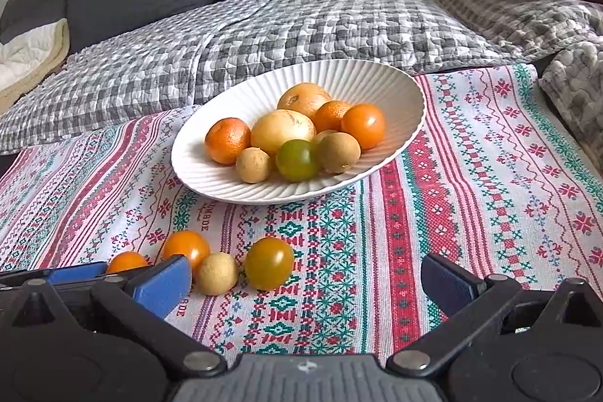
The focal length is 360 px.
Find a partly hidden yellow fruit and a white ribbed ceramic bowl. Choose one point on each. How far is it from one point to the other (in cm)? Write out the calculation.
Partly hidden yellow fruit: pixel (275, 128), depth ≈ 25.5 cm
White ribbed ceramic bowl: pixel (381, 85), depth ≈ 31.0 cm
Gap in the image plane ≈ 10.2 cm
Depth gap = 31.0 - 25.5 = 5.5 cm
Total distance = √(gap in the image plane² + depth gap²) = √(10.2² + 5.5²) = 11.6 cm
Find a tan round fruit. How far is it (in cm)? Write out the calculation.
Location: (339, 152)
Edges: (319, 162), (357, 141)
Size in pixels = √((357 - 319)² + (162 - 141)²) = 43 px
Real size ≈ 2.7 cm
Distance = focal length · real size / size in pixels = 360 · 2.7 / 43 = 22.6 cm
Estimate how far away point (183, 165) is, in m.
0.265
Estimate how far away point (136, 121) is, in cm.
42.2
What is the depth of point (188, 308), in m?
0.205
